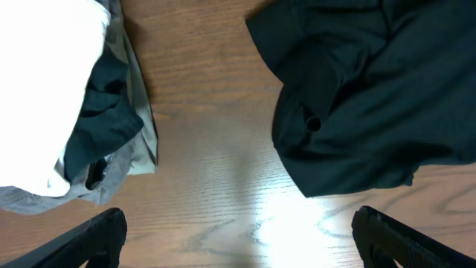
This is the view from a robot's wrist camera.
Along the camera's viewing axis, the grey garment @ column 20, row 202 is 31 centimetres out.
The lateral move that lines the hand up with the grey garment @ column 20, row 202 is 29 centimetres to the left.
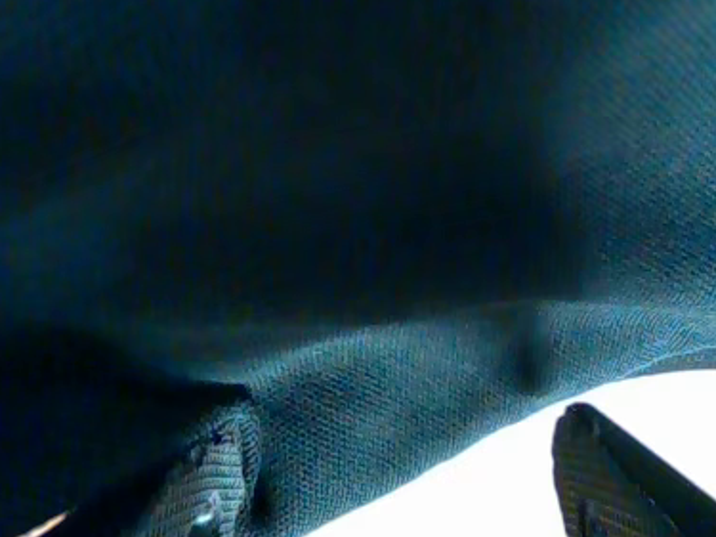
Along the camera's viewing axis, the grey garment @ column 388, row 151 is 10 centimetres out.
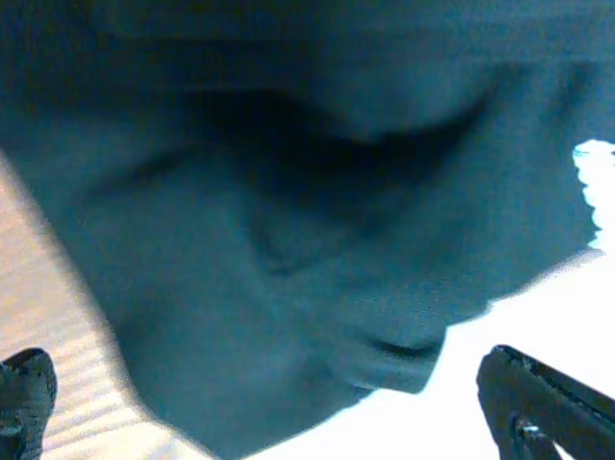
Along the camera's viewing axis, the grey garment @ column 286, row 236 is 16 centimetres out.
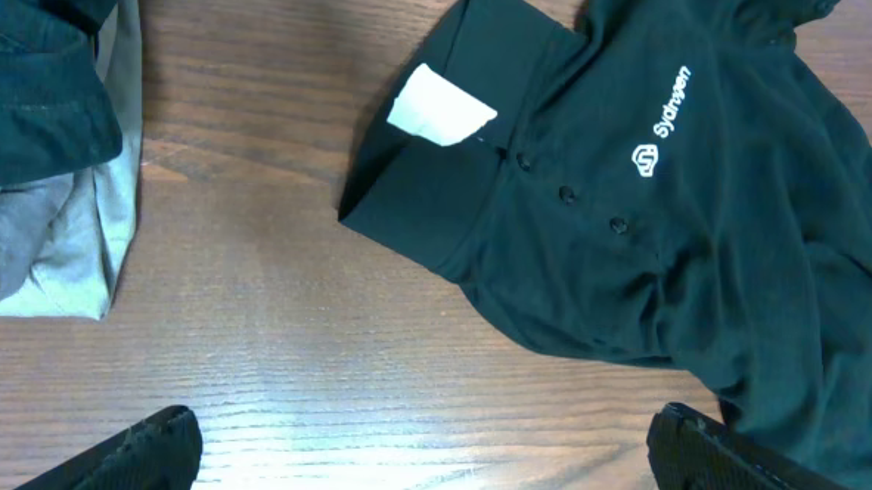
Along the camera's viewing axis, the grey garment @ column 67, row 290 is 23 centimetres out.
